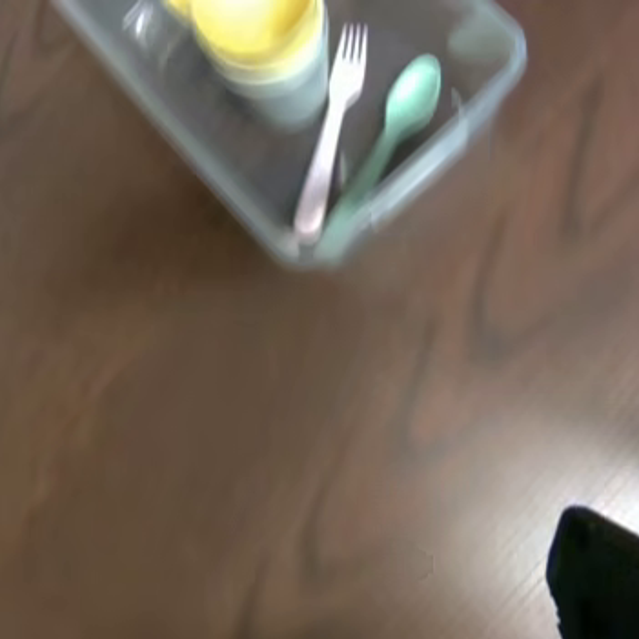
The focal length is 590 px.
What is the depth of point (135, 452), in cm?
49.0
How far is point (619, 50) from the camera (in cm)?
40.0
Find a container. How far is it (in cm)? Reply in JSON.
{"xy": [248, 157], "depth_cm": 47.5}
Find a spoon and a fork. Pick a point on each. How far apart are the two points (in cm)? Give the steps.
Spoon: pixel (414, 93), depth ≈ 43.5 cm
Fork: pixel (346, 84), depth ≈ 45.2 cm
Difference in the image plane ≈ 4.9 cm
Depth difference = 45.2 − 43.5 = 1.7 cm
Straight-line distance = √(difference in the image plane² + depth difference²) = √(4.9² + 1.7²) = 5.2 cm
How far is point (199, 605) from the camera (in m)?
0.47
